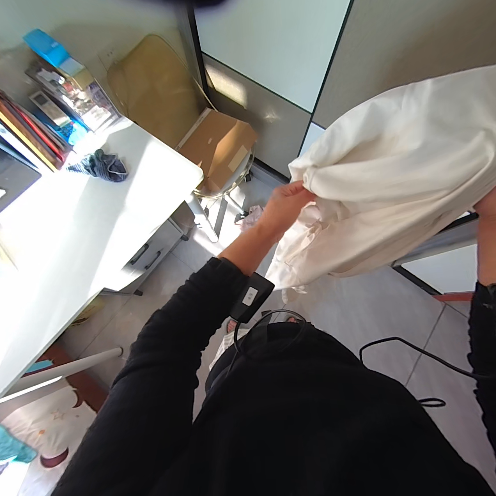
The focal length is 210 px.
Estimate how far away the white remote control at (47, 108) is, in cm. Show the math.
Opposite edges: (34, 93), (66, 124)
Real span across the view ≈ 14.6 cm
Span in the image = √((66 - 34)² + (124 - 93)²) = 45 px
Depth = focal length × real span / span in the image = 210 × 14.6 / 45 = 68.1 cm
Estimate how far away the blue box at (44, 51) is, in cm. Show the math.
Opposite edges: (27, 33), (64, 62)
Real span across the view ≈ 13.0 cm
Span in the image = √((64 - 27)² + (62 - 33)²) = 47 px
Depth = focal length × real span / span in the image = 210 × 13.0 / 47 = 58.1 cm
